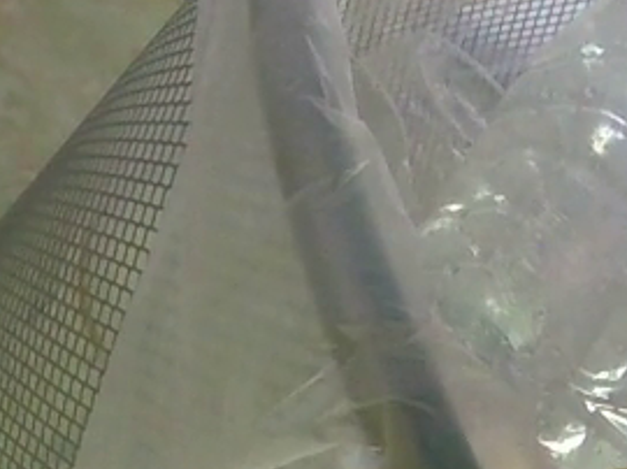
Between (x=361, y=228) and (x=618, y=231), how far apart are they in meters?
0.169

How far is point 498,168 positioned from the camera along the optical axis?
0.250 meters

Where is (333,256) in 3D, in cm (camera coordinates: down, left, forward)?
(0.2, -0.2, 10.7)

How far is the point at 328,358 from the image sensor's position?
0.106m

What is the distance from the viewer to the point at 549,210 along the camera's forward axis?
25.2cm

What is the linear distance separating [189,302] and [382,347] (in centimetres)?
3.6

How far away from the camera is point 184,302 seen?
129mm

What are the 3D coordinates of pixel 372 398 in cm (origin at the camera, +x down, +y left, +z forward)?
(1.7, -0.6, 10.1)

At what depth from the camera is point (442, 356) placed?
10.0 cm

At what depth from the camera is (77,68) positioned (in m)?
0.499

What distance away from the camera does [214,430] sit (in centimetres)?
12.1

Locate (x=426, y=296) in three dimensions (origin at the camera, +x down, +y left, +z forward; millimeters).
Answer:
(7, -12, 104)

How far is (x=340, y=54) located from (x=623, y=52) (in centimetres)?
16.1

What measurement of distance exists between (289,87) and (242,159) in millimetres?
12

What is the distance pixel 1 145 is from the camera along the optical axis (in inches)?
17.01

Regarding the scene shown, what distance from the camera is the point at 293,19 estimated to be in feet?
0.401

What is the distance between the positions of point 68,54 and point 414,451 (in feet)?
1.460
